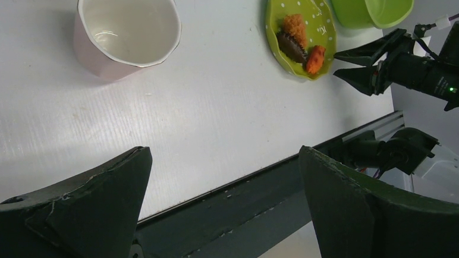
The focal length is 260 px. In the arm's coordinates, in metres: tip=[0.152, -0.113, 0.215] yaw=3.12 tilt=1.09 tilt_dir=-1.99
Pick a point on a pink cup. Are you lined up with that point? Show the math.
Pink cup: pixel (126, 27)
Spot straight below the gripper: (127, 146)
Error right in the picture ≈ -0.015 m
Error up in the picture ≈ 0.133 m
Picture right, in the arm's axes = (cos(yaw), sin(yaw)) = (cos(3.12), sin(3.12)) = (-1.000, 0.022)
Picture up, in the arm's axes = (-sin(yaw), cos(yaw)) = (-0.022, -1.000)
Move = error right × picture right + error up × picture up = -0.015 × (-1.000, 0.022) + 0.133 × (-0.022, -1.000) = (0.012, -0.133) m
Goal = tip + move = (0.152, -0.113) + (0.012, -0.133) = (0.164, -0.246) m
Distance to move = √(0.012² + (-0.133)²) = 0.134 m
Lined up (within 0.02 m)? 0.134 ≥ 0.02, so no
